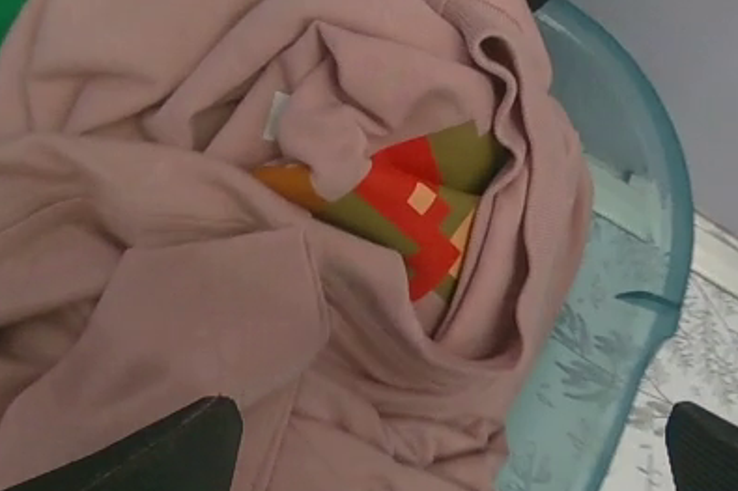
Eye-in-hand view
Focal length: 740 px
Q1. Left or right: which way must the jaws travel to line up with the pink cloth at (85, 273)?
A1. Left

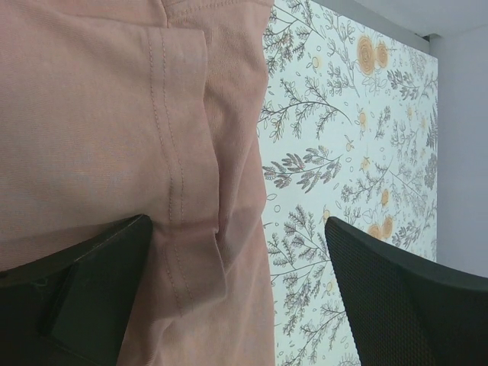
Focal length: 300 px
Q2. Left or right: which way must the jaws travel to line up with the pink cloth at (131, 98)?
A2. Left

